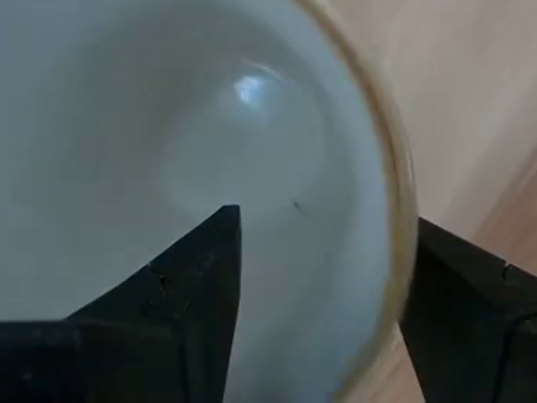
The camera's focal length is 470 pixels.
### From the jaws, how far left or right is the white mug? Answer in metres. Roughly is fine. Reply in plain English.
Laterally, the white mug lies away from the gripper tips by 0.06 m left.

### In the camera on the hand, the white mug is how much up or down from the gripper center line? Answer in metres. Roughly is fine. Reply in plain English.
In the wrist view, the vertical jog that puts the tool tip in line with the white mug is 0.03 m up.

### how much further does the gripper need to advance to be level with the white mug
Answer in metres. Roughly is fine. Reply in plain English.
The approach depth from the fingertips to the white mug is about 0.01 m.

